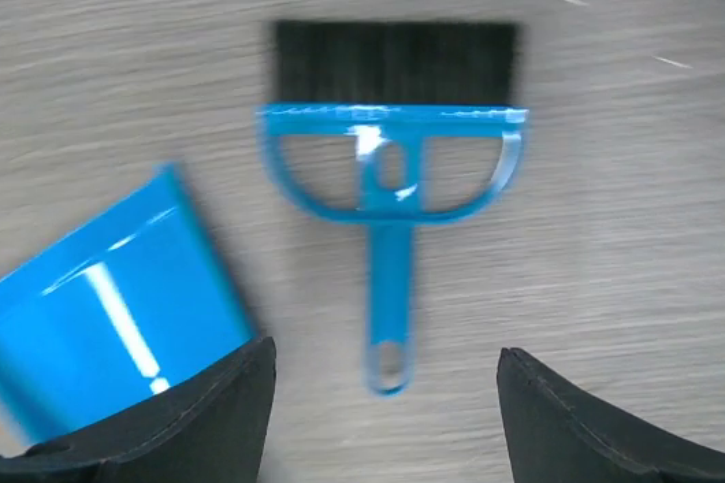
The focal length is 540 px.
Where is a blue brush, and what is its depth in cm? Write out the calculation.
Pixel: (406, 84)
Edges: (391, 394), (394, 22)
Apparent size = √((394 − 391)² + (394 − 22)²) = 372 px
Physical size ≈ 16.0 cm
Distance = focal length × physical size / apparent size = 540 × 16.0 / 372 = 23.2 cm
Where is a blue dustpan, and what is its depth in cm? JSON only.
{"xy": [121, 312], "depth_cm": 24.4}
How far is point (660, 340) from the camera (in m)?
0.242
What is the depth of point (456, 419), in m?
0.254
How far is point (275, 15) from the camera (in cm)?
21.4
